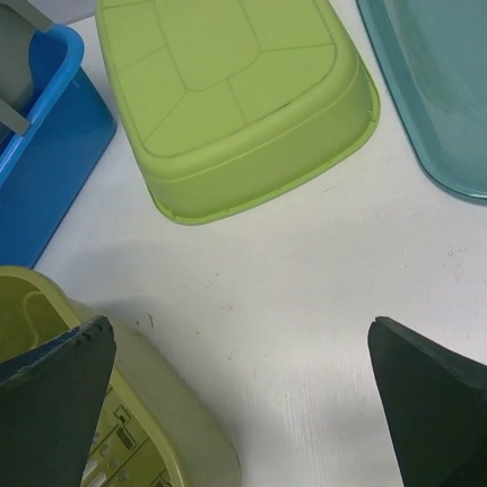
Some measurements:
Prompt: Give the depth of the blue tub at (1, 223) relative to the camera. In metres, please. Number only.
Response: 0.456

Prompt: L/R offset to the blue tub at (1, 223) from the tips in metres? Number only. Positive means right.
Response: -0.255

